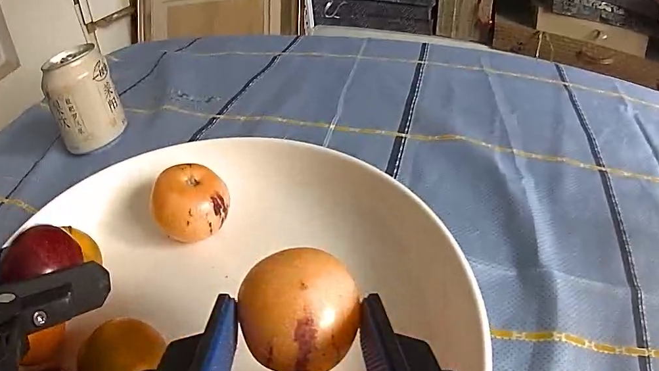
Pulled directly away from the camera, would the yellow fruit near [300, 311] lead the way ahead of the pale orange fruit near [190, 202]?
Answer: No.
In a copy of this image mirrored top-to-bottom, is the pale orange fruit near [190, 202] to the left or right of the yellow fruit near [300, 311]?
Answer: Left.
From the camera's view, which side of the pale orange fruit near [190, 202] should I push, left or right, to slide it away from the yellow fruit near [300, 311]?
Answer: Right.
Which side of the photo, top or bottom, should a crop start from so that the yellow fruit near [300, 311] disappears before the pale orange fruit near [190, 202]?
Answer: Bottom.
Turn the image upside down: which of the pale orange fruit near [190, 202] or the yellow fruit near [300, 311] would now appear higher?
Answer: The yellow fruit.
